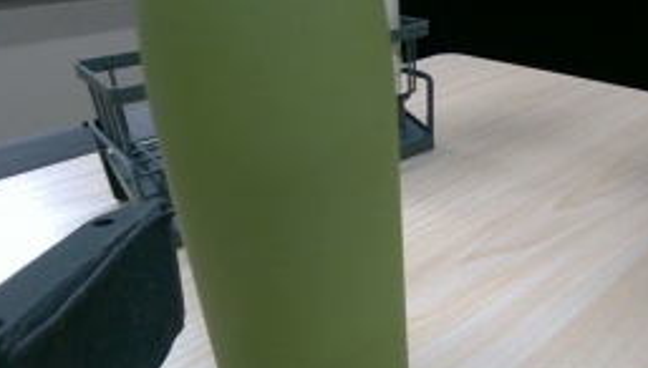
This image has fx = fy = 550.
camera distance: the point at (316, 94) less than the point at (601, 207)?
yes

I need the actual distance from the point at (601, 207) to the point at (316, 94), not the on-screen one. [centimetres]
My estimate is 27.1 cm.

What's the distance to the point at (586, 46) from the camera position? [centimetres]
Roughly 84.1 cm.

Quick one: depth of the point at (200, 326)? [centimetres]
About 28.2 cm from the camera.

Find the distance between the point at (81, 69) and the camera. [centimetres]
Somewhere near 35.8 cm.

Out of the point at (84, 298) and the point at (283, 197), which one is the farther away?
The point at (283, 197), I'd say.

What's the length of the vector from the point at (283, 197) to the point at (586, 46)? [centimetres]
approx 85.0 cm

